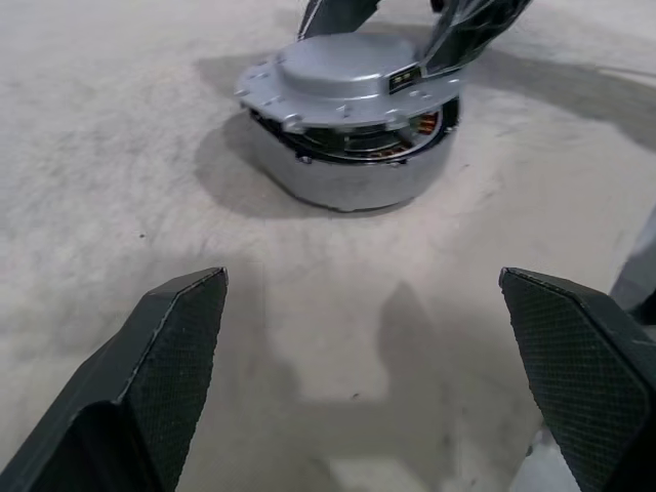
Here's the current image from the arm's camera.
How big is the depth gap between point <602, 121> and point <245, 334>? (in cm)
Answer: about 9.4 cm
What's the 3D distance point <103, 251> to point <131, 166>? (in cm)
Answer: about 4.6 cm
Do you have the motor housing in sight?
Answer: yes
